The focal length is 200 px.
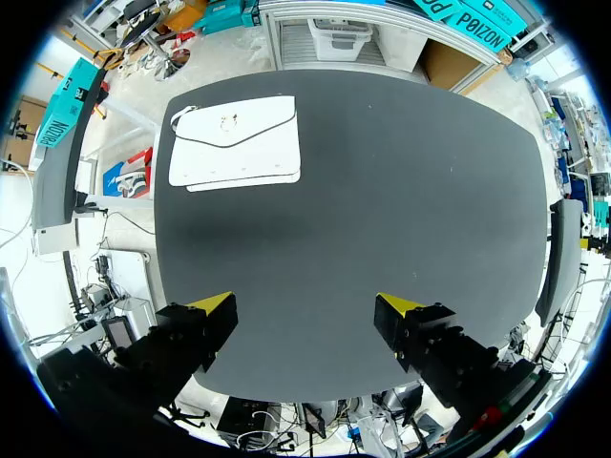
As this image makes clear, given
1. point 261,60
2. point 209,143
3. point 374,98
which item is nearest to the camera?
point 209,143

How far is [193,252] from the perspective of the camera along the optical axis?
0.32 metres

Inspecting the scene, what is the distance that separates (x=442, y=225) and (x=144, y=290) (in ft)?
5.47

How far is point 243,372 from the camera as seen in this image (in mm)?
335

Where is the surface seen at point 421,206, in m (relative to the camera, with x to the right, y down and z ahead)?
(0.207, -0.037, 0.317)

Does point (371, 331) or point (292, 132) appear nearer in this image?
point (292, 132)

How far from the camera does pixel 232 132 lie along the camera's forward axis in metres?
0.25

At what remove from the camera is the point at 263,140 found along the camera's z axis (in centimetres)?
25.1

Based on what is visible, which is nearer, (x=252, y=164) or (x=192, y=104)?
(x=252, y=164)

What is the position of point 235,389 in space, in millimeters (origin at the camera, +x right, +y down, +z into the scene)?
(-163, 380, 338)

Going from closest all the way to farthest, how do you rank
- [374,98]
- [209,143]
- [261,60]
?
1. [209,143]
2. [374,98]
3. [261,60]

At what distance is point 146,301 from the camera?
105.8cm

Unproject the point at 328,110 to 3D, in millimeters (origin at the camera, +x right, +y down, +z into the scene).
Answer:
(42, -206, 311)

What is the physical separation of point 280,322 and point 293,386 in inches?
6.95

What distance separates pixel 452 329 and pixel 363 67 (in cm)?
139.6

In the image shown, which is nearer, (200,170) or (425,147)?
(200,170)

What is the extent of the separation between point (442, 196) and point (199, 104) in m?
0.51

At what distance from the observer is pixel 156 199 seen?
1.040ft

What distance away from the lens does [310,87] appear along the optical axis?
30.9cm

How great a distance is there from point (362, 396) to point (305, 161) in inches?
20.68

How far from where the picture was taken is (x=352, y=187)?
12.45 inches

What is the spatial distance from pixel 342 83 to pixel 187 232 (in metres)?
0.40

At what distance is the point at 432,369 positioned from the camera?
0.156 feet
